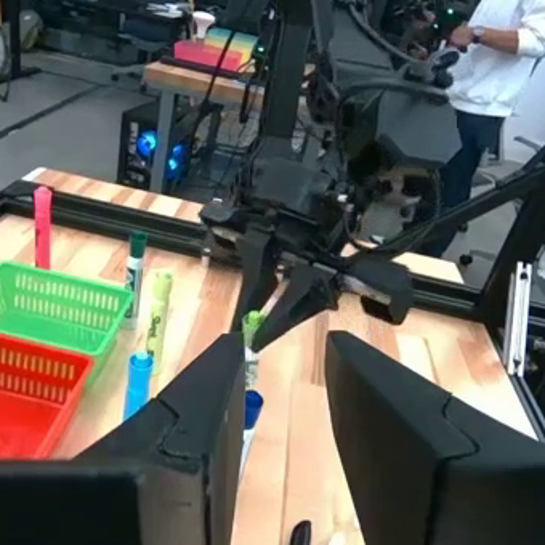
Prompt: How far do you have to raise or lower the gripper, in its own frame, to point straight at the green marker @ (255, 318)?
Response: Down by 11.7 cm.

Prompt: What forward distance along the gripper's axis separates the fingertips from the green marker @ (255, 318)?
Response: Around 26.6 cm.

